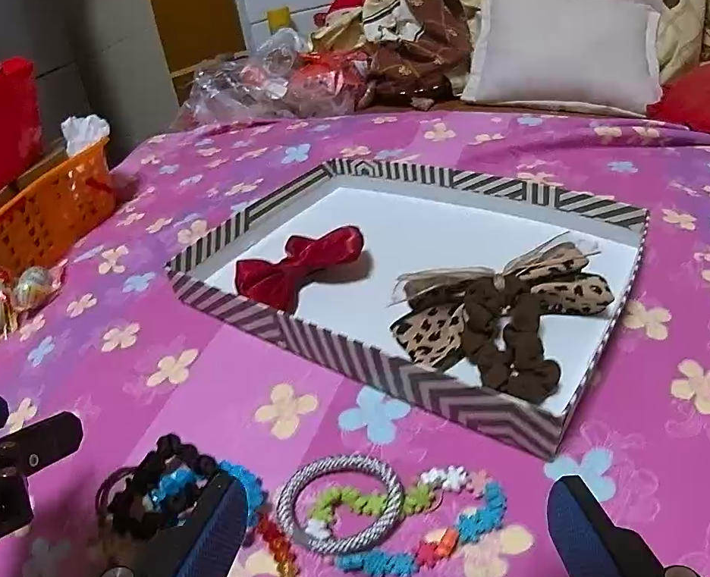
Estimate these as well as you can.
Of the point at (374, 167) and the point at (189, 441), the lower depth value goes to the point at (189, 441).
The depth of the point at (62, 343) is 38.6 cm.
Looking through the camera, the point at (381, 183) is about 47.3 cm away.
